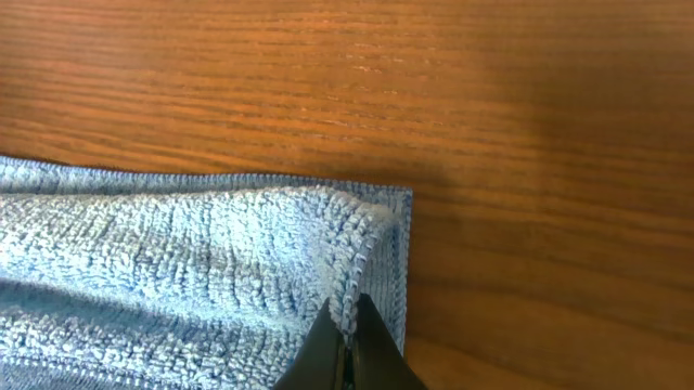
distance from camera to the spot at pixel (319, 178) - 14.6 cm
greater camera distance (the spot at pixel (516, 316), the spot at pixel (449, 29)) - the spot at pixel (449, 29)
the spot at pixel (409, 246) distance from lens - 13.1 cm
the spot at pixel (617, 245) camera range - 12.2 cm
the spot at pixel (153, 101) or the spot at pixel (668, 187) farther away - the spot at pixel (153, 101)
true distance the spot at pixel (153, 101) to the spot at pixel (319, 178) - 9.5 cm
